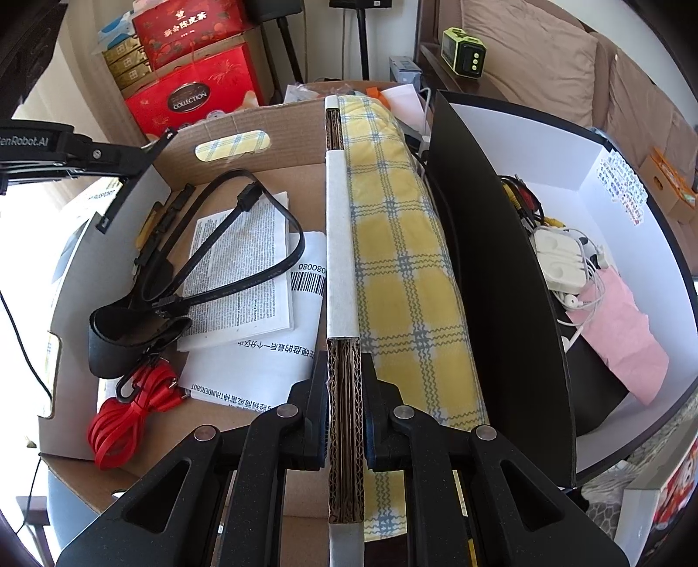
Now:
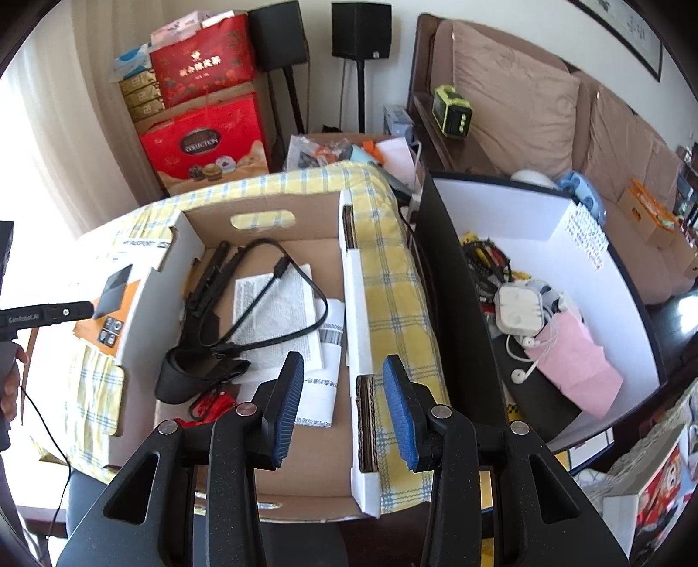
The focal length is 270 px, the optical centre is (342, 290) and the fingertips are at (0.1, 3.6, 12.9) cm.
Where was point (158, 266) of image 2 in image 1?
[105, 211]
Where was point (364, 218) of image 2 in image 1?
[362, 141]
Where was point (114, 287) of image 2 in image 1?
[71, 246]
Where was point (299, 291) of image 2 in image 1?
[269, 224]
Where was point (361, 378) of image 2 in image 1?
[338, 341]
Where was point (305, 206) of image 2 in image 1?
[280, 121]
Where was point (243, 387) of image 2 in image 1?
[191, 355]
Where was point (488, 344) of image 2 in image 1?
[542, 288]
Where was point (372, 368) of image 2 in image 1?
[358, 327]
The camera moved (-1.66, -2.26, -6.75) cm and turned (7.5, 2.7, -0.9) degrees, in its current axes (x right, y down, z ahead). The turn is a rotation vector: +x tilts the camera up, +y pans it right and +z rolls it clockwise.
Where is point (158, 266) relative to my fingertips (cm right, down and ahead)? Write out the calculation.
Same point in image 1: (105, 211)
Lens distortion: too large to triangulate
Depth by eye ≈ 20.9 cm
Right of the camera ≈ -17.2 cm
Down from the camera ≈ -2.2 cm
Offset = (right, down, depth) - fingertips = (-17.2, -2.2, 20.9) - (0.1, 3.6, 12.9) = (-17.3, -5.8, 8.0) cm
Between the fingers? no
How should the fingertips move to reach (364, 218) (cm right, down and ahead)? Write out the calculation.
Same point in image 1: (362, 141)
Lens distortion: too large to triangulate
Depth by eye ≈ 30.3 cm
Right of the camera ≈ 2.6 cm
Down from the camera ≈ -8.3 cm
Offset = (right, down, depth) - fingertips = (2.6, -8.3, 30.3) - (0.1, 3.6, 12.9) = (2.5, -11.9, 17.4) cm
Between the fingers? no
